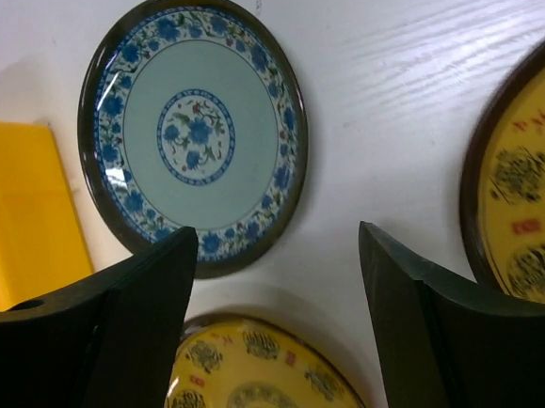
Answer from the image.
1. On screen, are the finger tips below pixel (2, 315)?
no
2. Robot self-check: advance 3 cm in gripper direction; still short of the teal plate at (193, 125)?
yes
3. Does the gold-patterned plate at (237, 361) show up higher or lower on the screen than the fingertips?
lower
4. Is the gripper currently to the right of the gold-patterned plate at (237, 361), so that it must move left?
yes
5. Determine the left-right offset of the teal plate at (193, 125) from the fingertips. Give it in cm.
4.9 cm left
